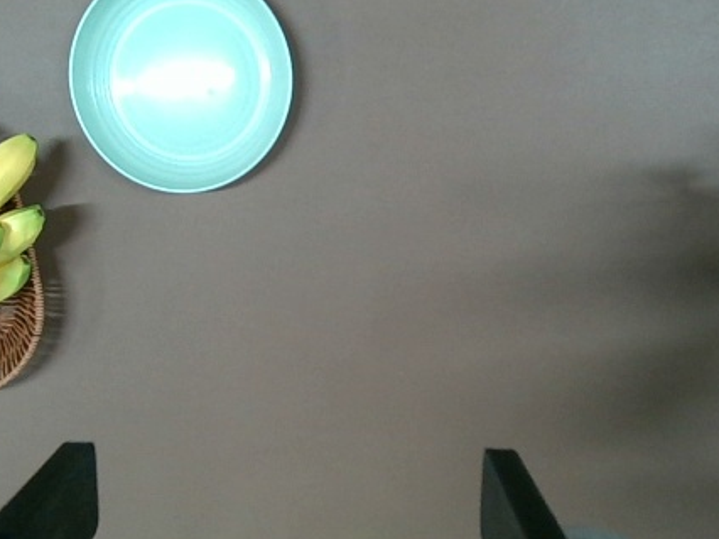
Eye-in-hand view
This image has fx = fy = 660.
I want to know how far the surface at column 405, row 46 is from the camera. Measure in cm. ~56.9 centimeters
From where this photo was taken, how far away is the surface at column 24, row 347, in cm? ~61.3 centimeters
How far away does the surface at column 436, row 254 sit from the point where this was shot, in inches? ~24.1 inches
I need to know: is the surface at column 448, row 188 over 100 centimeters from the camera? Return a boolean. False
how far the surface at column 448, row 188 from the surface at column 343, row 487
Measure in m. ~0.318 meters
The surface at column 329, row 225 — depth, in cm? ~60.8 centimeters
